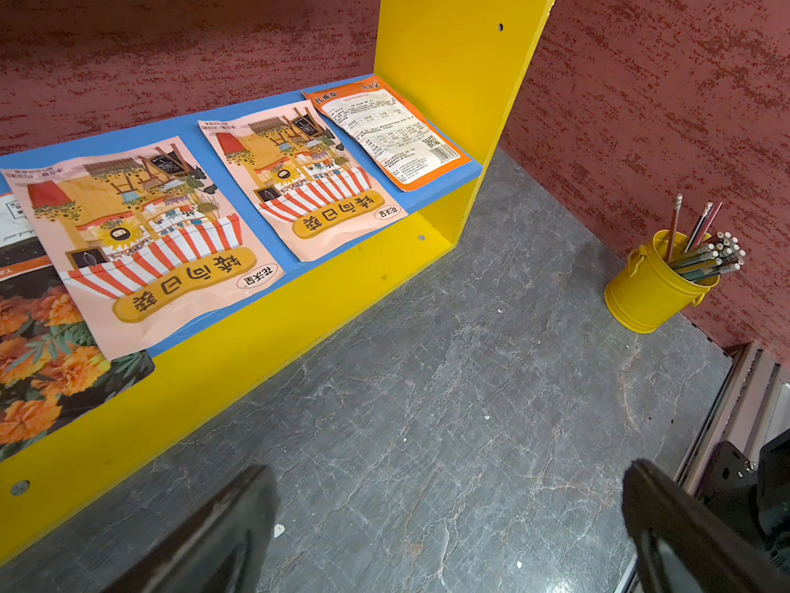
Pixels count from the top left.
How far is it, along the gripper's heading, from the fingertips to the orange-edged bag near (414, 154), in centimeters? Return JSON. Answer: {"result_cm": 34.8}
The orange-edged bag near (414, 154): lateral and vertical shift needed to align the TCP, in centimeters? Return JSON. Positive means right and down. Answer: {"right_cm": -3.7, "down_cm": -1.8}
